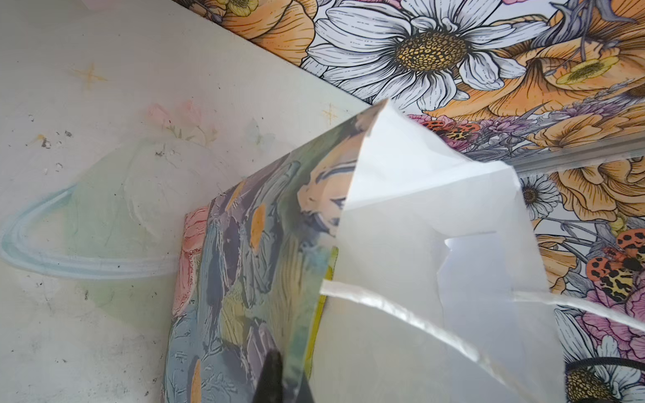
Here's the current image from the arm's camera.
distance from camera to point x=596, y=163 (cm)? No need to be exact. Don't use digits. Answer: Seventy-seven centimetres
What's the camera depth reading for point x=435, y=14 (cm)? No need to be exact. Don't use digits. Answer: Thirty-eight centimetres
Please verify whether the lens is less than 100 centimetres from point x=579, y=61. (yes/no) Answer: Yes
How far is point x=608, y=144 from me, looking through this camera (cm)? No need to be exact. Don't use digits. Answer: Seventy-four centimetres
